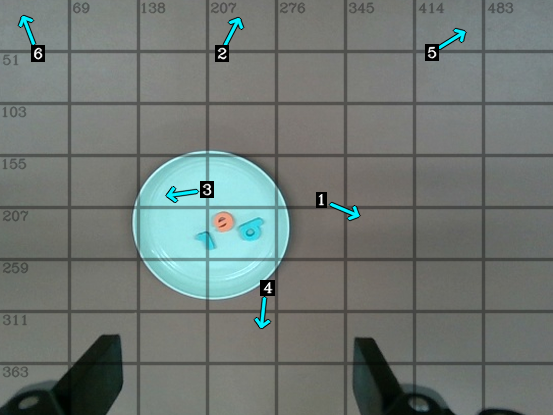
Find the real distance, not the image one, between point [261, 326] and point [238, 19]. About 16.1 inches.
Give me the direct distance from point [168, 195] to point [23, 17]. About 10.5 inches.
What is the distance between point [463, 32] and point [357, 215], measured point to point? About 10.1 inches.
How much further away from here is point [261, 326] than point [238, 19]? About 4.5 inches.
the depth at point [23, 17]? About 17.7 inches.
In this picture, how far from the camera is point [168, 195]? About 19.9 inches.
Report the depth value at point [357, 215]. About 20.9 inches.
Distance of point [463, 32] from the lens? About 18.6 inches.
